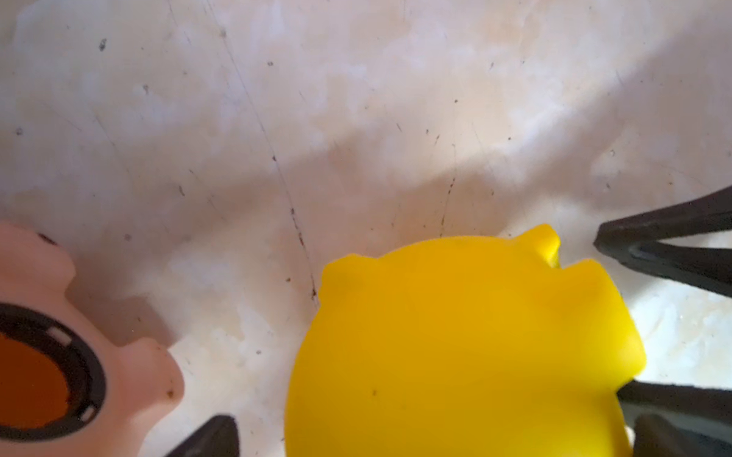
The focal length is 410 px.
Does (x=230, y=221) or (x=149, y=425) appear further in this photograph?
(x=230, y=221)

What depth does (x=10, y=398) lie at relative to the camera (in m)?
0.122

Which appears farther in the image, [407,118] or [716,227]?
[407,118]

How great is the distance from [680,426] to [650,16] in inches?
6.52

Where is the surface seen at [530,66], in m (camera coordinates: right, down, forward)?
(0.073, -0.068, 0.170)

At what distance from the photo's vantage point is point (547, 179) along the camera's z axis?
176 mm

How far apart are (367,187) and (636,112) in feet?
0.428

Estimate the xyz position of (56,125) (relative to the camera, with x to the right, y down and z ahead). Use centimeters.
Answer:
(-11.1, -3.6, 16.8)

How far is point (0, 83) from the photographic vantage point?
0.546 feet

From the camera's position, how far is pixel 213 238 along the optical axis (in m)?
0.174

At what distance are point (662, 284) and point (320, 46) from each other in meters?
0.189

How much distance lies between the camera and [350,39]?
16.7 cm

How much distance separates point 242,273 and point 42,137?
0.273ft

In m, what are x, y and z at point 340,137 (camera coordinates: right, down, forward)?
(-0.009, -0.036, 0.171)

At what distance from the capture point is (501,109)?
0.172m

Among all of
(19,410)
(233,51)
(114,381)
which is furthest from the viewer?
(233,51)

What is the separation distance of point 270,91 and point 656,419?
0.160m

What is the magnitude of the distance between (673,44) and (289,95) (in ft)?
0.585

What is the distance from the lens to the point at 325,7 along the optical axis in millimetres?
166

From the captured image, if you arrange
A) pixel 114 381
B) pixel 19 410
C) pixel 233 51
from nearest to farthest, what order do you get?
1. pixel 19 410
2. pixel 114 381
3. pixel 233 51

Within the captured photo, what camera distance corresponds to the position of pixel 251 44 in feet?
0.547

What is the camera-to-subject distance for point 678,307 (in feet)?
0.604

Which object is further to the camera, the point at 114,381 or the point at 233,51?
the point at 233,51
